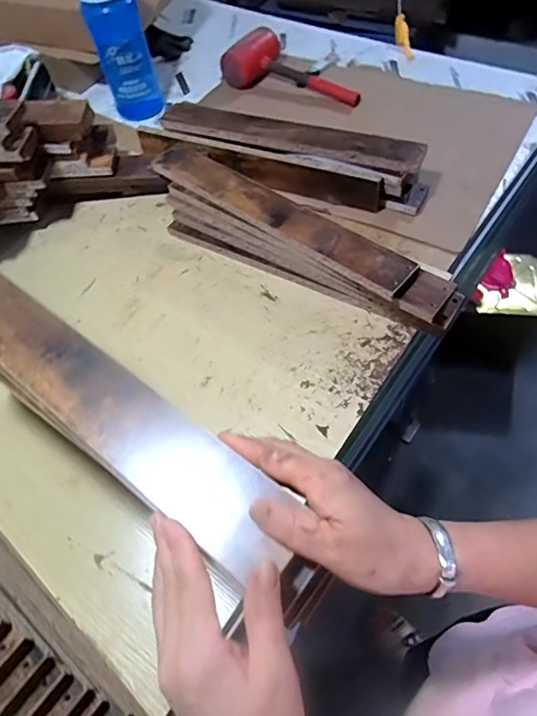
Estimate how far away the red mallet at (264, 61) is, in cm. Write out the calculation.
Edges: (221, 72), (360, 94)
Actual size ≈ 29.7 cm
Apparent size = √((360 − 221)² + (94 − 72)²) = 141 px
Focal length ≈ 490 px
Distance = focal length × actual size / apparent size = 490 × 29.7 / 141 = 103.2 cm
